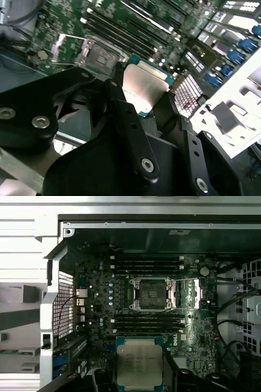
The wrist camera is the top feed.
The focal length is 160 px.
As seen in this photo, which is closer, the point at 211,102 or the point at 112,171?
the point at 112,171

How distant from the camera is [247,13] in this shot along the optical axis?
221 mm

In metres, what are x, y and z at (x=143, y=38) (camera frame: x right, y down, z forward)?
(0.027, -0.118, 0.322)

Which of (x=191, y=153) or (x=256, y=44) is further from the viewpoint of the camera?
(x=256, y=44)

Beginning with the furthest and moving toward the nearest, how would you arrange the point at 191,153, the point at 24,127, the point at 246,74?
the point at 246,74, the point at 191,153, the point at 24,127

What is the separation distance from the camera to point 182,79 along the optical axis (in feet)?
1.099

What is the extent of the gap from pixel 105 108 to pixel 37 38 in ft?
1.021

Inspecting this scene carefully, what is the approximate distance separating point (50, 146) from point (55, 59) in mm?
268

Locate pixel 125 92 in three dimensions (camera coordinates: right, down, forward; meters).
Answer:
(-0.004, -0.004, 0.146)

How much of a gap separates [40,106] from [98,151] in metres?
0.032

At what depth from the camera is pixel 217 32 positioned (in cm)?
31.9

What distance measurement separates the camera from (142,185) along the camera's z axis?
2.26 inches

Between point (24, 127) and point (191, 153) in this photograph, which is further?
point (191, 153)

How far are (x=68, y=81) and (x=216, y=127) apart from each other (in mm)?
488

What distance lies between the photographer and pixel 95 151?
0.067 metres

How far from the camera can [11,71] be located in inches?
12.36

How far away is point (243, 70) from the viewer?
19.7 centimetres

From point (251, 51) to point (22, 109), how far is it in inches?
10.04

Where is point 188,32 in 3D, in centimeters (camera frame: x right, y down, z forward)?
(11.5, -12.8, 31.5)

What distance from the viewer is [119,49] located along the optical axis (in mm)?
334

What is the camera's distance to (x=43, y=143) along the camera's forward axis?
0.061 m

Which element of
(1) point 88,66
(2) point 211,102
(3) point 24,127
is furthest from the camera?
(1) point 88,66

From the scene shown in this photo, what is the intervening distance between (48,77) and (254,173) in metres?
2.754
